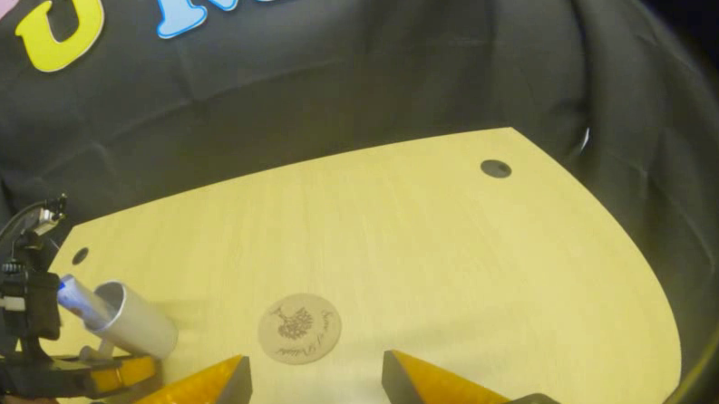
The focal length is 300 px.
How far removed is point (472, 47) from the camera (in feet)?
1.644

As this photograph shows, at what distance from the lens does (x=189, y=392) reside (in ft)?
0.268

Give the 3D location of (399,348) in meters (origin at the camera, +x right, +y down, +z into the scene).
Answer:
(0.046, 0.165, 0.259)

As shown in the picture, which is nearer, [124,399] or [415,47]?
[124,399]

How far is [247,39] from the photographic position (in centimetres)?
44.0

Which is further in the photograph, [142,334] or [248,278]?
[248,278]

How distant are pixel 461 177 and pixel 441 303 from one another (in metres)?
0.259

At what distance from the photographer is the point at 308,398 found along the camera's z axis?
0.217 m

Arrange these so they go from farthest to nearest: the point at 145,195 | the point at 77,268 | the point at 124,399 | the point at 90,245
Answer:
the point at 145,195
the point at 90,245
the point at 77,268
the point at 124,399

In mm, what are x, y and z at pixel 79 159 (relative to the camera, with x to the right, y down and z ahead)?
(-704, -153, 483)

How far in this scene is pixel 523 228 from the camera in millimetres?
364

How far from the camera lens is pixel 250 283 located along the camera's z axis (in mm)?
343

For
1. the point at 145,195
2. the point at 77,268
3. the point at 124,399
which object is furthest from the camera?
the point at 145,195

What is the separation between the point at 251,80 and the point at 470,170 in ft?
1.457

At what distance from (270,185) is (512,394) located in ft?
1.718

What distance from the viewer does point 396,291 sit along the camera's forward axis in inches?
12.54

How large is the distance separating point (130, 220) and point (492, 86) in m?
0.873

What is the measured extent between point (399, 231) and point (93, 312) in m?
0.385

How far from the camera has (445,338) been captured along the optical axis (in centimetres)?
26.1

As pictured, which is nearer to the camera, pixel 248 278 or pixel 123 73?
pixel 248 278

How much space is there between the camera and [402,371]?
0.120 m

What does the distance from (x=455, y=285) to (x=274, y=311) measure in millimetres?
215

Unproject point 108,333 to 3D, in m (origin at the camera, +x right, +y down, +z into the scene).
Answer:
(-0.245, 0.146, 0.179)
